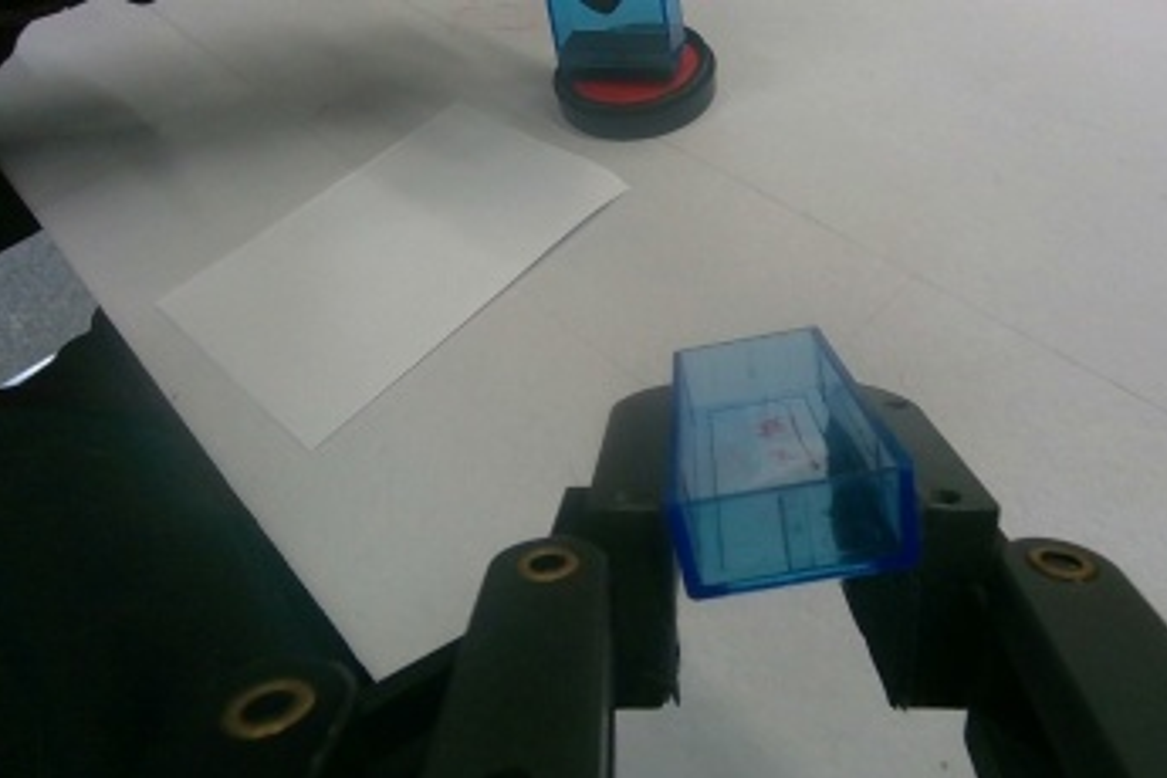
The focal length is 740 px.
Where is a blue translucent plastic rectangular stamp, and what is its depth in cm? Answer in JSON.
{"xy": [789, 502], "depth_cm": 7.6}
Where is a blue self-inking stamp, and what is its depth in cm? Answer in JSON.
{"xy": [637, 59], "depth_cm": 29.2}
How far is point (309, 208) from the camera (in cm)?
29.2
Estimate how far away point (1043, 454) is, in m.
0.205
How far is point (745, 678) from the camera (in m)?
0.178
